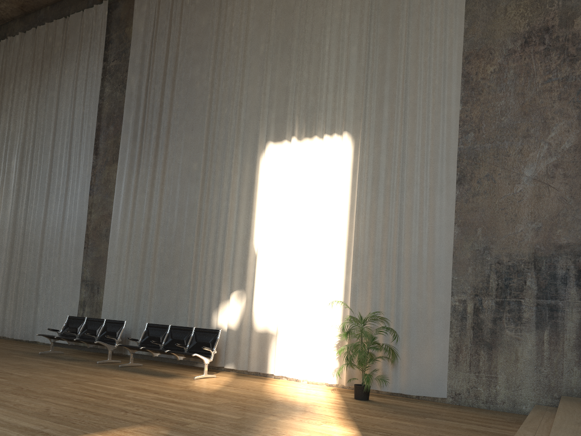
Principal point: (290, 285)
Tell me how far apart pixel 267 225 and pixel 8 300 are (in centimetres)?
828

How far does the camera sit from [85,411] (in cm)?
509

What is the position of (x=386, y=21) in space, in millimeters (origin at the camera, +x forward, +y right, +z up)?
(8548, 1649, 4526)

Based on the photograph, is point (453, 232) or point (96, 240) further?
point (96, 240)

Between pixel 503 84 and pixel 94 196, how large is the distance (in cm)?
931

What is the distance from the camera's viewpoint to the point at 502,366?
7272mm

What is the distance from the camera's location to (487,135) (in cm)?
770

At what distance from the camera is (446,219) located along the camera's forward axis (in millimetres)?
7745

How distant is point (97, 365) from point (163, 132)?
5256 mm

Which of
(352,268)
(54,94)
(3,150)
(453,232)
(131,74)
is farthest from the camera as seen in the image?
(3,150)

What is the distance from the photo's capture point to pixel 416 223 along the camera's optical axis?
7950mm

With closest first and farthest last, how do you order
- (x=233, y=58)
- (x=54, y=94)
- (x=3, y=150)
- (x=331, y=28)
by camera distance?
1. (x=331, y=28)
2. (x=233, y=58)
3. (x=54, y=94)
4. (x=3, y=150)

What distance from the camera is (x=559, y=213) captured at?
23.3ft

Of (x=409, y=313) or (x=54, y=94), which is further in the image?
(x=54, y=94)

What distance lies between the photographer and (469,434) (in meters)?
5.40

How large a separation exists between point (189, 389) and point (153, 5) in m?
9.28

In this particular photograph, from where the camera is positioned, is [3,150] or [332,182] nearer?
[332,182]

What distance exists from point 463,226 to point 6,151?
1271cm

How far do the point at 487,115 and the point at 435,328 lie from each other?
3.40 metres

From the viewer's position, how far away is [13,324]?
13.1 meters

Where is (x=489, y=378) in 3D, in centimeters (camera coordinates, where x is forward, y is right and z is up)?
(735, 293, -138)

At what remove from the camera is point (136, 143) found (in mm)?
11495

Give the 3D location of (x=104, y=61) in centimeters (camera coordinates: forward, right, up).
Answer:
(1253, -468, 562)
